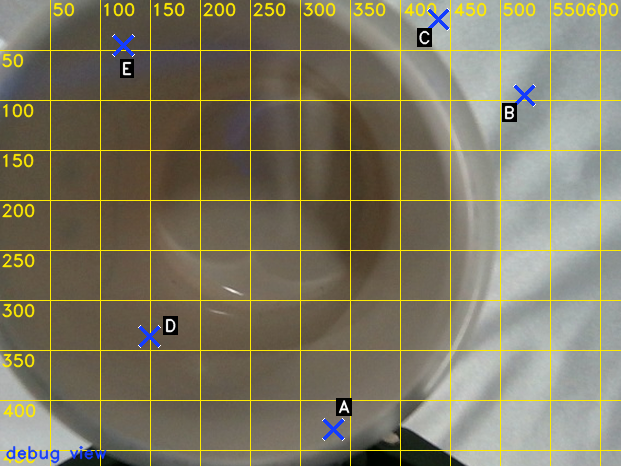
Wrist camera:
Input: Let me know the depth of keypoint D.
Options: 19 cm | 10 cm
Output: 10 cm
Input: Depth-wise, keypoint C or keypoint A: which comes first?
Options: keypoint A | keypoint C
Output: keypoint A
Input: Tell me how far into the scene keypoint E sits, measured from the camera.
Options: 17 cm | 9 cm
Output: 9 cm
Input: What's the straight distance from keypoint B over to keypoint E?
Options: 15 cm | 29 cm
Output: 15 cm
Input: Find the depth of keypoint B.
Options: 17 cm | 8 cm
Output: 17 cm
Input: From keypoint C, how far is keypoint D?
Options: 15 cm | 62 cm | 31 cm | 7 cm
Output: 15 cm
